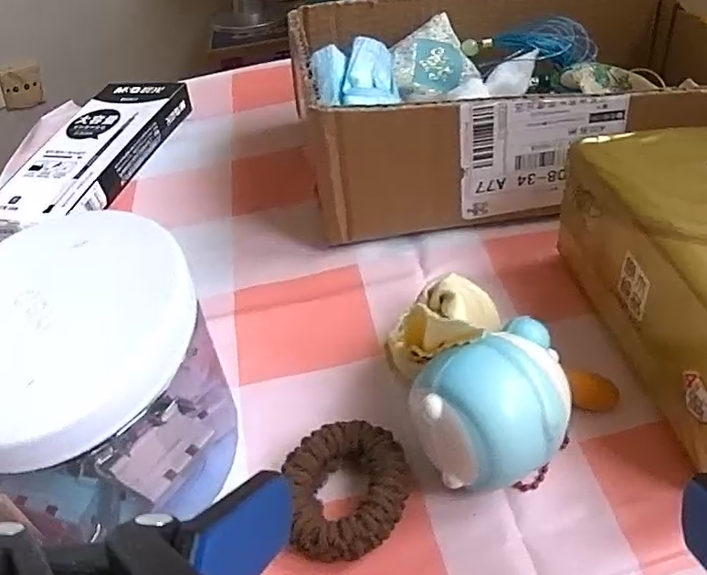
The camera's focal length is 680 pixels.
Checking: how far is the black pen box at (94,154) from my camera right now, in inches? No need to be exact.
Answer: approx. 14 inches
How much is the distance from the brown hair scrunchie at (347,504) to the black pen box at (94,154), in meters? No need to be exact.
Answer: approx. 0.26 meters
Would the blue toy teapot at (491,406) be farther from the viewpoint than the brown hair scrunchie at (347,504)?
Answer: no
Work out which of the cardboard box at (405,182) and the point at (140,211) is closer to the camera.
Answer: the cardboard box at (405,182)
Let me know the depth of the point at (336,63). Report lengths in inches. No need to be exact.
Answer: approx. 12 inches
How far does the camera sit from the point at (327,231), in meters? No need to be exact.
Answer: approx. 0.32 meters
